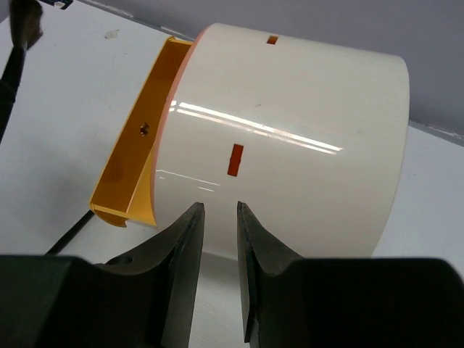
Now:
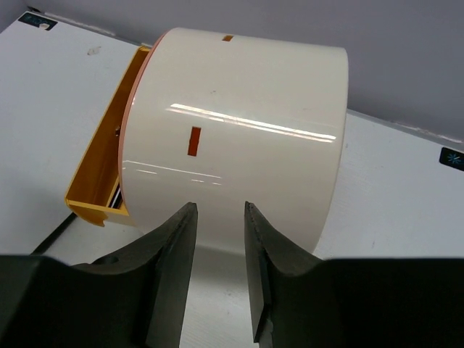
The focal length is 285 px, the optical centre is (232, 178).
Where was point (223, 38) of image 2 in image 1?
[268, 40]
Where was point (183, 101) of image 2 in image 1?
[225, 110]
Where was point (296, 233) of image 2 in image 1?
hidden
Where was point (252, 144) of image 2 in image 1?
[301, 164]
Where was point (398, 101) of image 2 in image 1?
[435, 104]
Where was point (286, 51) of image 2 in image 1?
[338, 58]
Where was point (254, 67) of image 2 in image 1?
[304, 76]
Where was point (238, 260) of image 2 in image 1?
hidden
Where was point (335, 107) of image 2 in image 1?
[394, 128]
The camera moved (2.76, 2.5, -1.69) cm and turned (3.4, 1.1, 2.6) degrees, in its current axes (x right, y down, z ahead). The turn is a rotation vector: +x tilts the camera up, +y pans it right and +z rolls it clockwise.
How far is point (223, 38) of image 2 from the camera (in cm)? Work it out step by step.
Same point in image 1: (268, 40)
Lens distortion: small
Corrected for the turn = (268, 40) rotated by (-3.4, -1.1, -2.6) degrees = (256, 59)
Parallax in x = 256 - 223 = 33 px
Pixels from centre = 256 - 232 = 24 px
Depth = (focal length * move right - pixels from centre * move ahead) / parallax = (285 * 2.76 - 24 * (-1.69)) / 33 = (786.6 - (-40.56)) / 33 = 827.16 / 33 = 25.1 cm
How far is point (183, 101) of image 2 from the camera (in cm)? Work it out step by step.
Same point in image 1: (225, 110)
Lens distortion: small
Corrected for the turn = (225, 110) rotated by (-3.4, -1.1, -2.6) degrees = (217, 128)
Parallax in x = 217 - 183 = 34 px
Pixels from centre = 217 - 232 = -15 px
Depth = (focal length * move right - pixels from centre * move ahead) / parallax = (285 * 2.76 - (-15) * (-1.69)) / 34 = (786.6 - 25.35) / 34 = 761.25 / 34 = 22.4 cm
